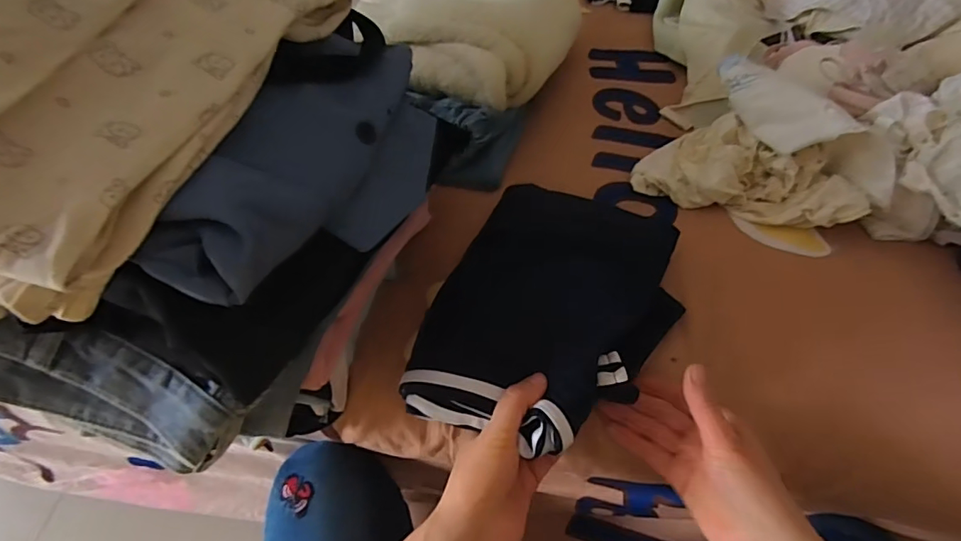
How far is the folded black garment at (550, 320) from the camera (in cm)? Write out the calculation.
Endpoints: (620, 207), (524, 458)
Actual size ~ 22.9 cm
Size in pixels = sqrt((620 - 524)**2 + (458 - 207)**2) = 269 px
Focal length ~ 510 px
Depth = focal length * actual size / size in pixels = 510 * 22.9 / 269 = 43.4 cm
